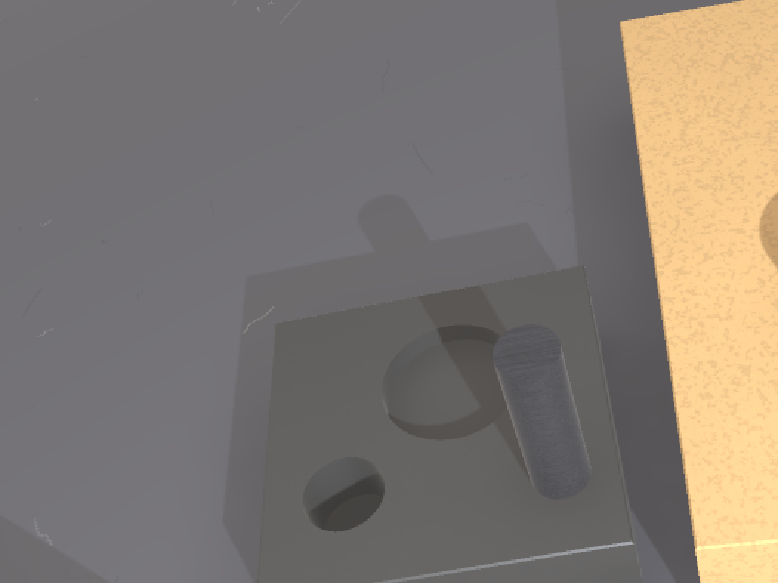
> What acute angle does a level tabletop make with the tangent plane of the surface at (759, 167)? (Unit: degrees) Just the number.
0
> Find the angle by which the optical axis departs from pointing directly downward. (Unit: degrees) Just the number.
44
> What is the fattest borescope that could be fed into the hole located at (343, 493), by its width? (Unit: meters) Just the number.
0.02
